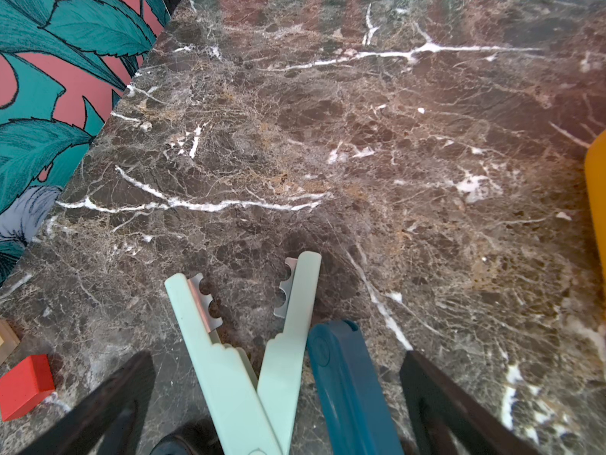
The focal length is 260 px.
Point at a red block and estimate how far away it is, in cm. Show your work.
Location: (26, 385)
Opposite edges: (10, 370), (37, 404)
Size in pixels = √((37 − 10)² + (404 − 370)²) = 43 px
True size ≈ 3.3 cm
Depth = focal length × true size ÷ size in pixels = 260 × 3.3 ÷ 43 = 20.0 cm
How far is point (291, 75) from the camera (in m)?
0.298
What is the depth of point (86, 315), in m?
0.224
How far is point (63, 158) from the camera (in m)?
0.330
